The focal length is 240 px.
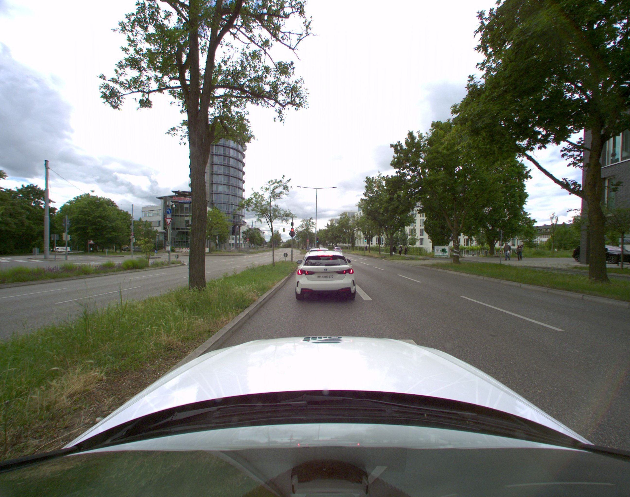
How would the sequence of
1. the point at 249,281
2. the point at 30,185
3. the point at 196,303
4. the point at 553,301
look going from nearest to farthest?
the point at 196,303, the point at 553,301, the point at 249,281, the point at 30,185

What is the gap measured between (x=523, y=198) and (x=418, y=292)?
29905 millimetres

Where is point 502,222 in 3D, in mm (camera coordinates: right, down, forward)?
(22883, -3035, 29528)

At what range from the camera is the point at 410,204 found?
1913 cm

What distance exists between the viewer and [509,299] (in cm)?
674

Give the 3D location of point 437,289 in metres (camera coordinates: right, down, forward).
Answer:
(4.27, 1.50, 8.51)

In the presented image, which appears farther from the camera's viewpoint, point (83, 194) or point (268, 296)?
point (83, 194)

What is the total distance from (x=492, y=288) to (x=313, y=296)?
6.66m

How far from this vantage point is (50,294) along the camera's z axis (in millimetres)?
8696

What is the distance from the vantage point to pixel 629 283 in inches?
293

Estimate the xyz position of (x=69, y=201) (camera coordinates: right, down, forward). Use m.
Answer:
(-58.06, -10.39, 54.73)

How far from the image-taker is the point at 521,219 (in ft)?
98.4

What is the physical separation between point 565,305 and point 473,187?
37.0 feet

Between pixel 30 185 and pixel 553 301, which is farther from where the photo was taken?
pixel 30 185

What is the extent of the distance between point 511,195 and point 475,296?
1134 inches

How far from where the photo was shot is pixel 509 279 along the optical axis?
9.49 meters

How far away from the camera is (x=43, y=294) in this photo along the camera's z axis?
8.68 meters

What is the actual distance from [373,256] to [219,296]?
30085 millimetres

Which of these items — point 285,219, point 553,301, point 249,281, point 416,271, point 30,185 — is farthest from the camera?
point 30,185

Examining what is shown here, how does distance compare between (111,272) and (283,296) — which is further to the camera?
(111,272)

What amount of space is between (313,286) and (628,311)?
24.2 feet

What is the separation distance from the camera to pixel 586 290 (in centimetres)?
684

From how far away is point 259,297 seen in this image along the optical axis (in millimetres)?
6825
